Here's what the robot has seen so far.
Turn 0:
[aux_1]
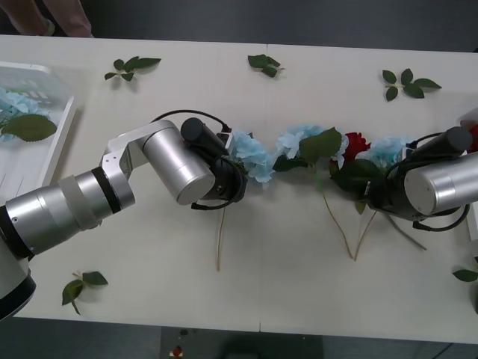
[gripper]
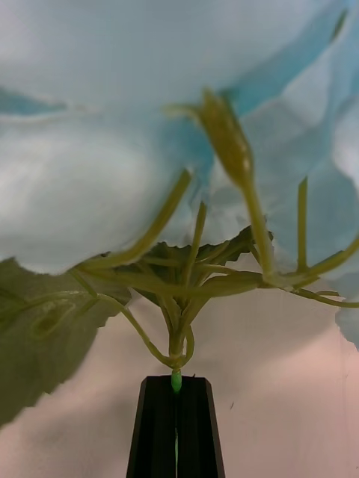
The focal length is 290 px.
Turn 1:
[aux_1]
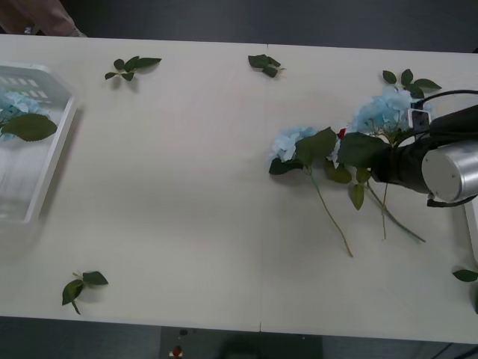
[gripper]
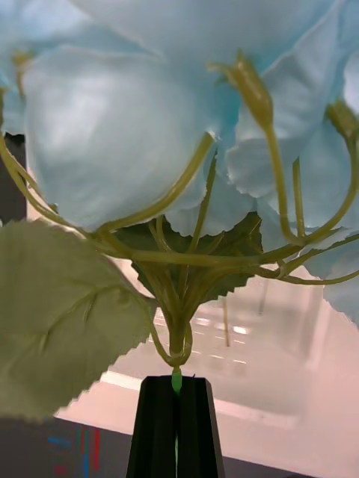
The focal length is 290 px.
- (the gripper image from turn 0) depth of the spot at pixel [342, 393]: 14.1 cm
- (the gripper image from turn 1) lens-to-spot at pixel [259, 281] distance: 35.4 cm
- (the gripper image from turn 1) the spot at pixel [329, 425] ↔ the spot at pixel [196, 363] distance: 18.7 cm
